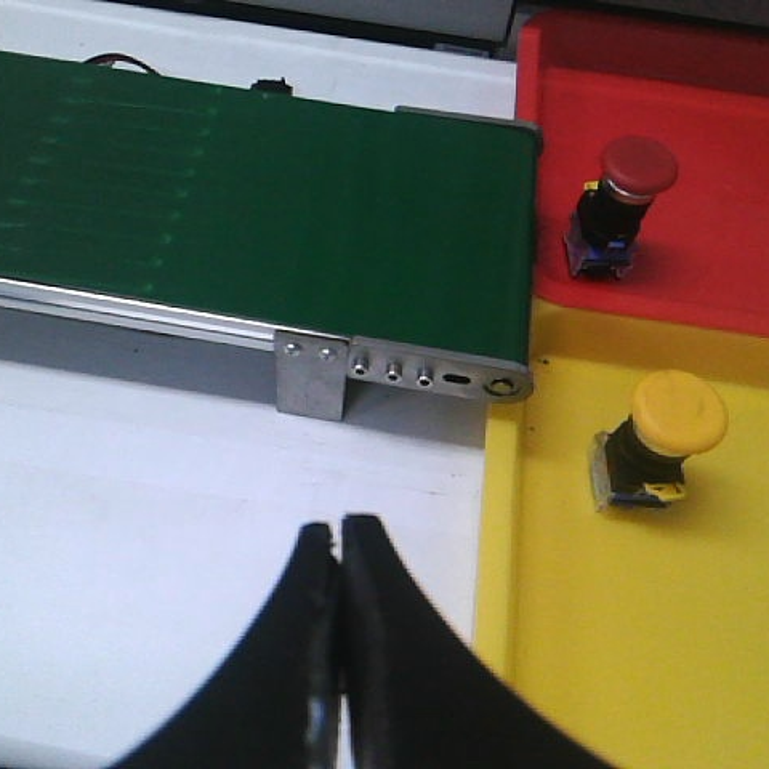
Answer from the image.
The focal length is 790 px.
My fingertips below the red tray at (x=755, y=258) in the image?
Yes.
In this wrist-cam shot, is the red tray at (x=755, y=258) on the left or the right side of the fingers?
Right.
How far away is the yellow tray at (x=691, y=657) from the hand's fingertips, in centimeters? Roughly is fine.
~28 centimeters.
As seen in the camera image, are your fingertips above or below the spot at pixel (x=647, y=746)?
Above.
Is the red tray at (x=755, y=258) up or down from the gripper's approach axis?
Down.
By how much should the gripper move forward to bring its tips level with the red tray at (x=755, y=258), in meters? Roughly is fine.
~0.36 meters.
